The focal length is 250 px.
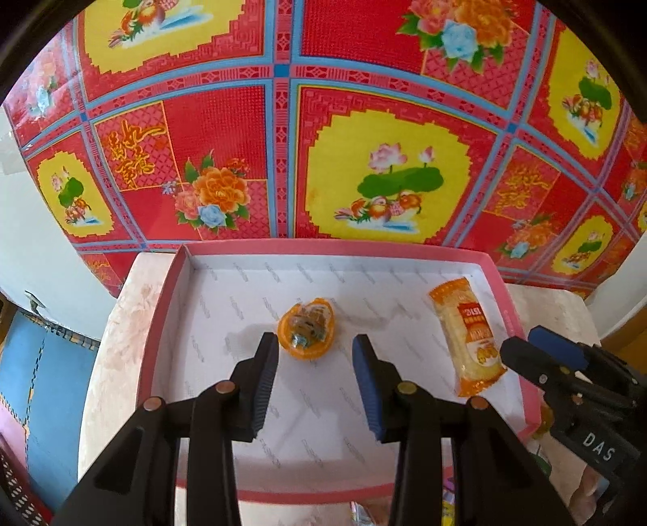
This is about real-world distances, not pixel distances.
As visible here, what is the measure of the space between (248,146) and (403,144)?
0.314 feet

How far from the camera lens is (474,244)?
193 millimetres

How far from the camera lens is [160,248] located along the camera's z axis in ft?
0.693

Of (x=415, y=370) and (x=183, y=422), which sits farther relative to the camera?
(x=415, y=370)

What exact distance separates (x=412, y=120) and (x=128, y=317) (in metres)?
0.256

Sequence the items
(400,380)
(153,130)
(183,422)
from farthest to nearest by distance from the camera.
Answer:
(153,130) > (400,380) > (183,422)

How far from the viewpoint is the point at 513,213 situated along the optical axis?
0.158m

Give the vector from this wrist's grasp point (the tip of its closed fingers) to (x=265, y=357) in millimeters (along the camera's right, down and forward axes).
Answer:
(-20, -1, -33)

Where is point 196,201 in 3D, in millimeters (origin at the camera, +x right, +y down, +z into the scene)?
(-89, -56, 167)

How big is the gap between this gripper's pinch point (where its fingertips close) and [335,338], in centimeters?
4.9

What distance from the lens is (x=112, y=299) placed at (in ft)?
1.039

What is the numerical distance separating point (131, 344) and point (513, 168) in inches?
12.76

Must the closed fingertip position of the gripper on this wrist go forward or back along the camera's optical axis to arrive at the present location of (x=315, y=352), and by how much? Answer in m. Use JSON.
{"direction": "forward", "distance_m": 0.022}

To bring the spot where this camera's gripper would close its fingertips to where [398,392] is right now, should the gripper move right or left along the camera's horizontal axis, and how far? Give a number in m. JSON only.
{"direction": "right", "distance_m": 0.029}

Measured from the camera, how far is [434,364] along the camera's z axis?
0.545 feet

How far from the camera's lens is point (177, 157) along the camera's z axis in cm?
13.4

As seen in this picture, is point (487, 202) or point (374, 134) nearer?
point (374, 134)

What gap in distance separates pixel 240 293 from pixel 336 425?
12.1 centimetres

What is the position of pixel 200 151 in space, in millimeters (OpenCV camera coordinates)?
(-73, -81, 134)

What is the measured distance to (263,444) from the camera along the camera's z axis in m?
0.128

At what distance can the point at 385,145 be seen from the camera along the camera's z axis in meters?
0.131

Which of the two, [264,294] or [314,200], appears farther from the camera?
[264,294]

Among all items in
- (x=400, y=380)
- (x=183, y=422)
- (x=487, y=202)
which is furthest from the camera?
(x=487, y=202)

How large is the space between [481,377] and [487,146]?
162mm

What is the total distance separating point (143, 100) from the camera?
0.095 m

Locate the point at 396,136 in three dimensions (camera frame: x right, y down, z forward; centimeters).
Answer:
(5.0, -8.3, 12.5)

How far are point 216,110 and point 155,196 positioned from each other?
3.54 inches
